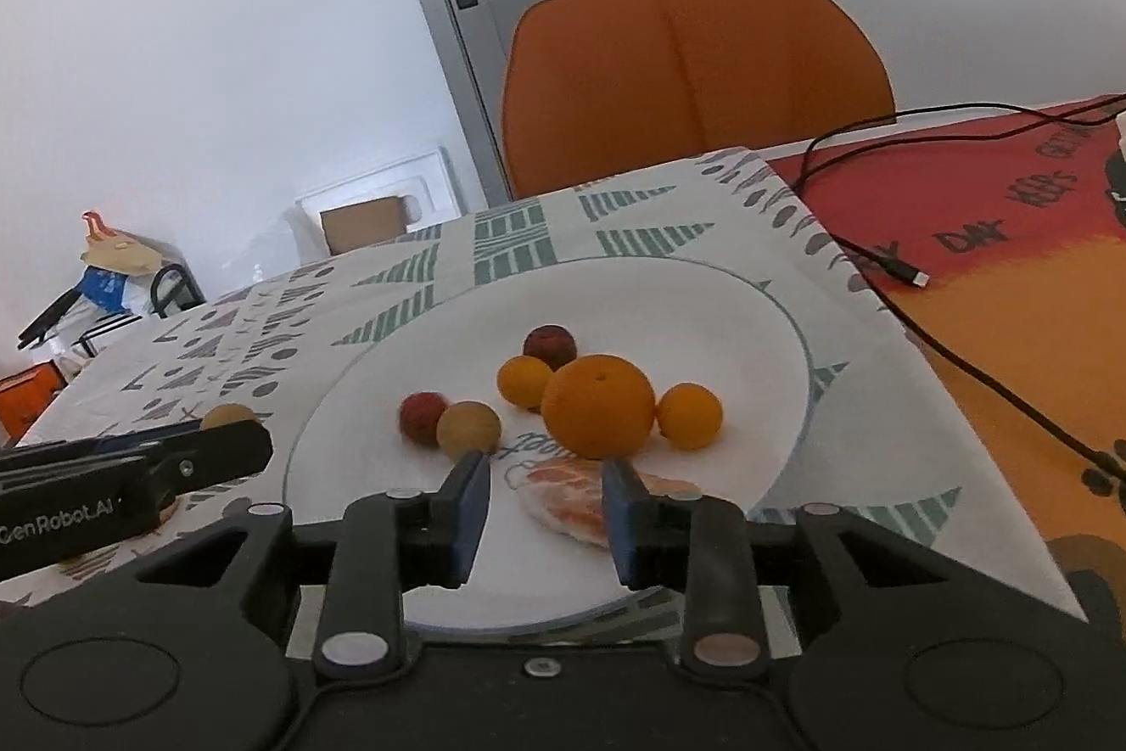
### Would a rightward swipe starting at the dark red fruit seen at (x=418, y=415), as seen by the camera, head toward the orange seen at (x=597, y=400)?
yes

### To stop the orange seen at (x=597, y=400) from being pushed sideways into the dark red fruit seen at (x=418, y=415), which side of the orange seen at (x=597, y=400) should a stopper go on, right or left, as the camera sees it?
left

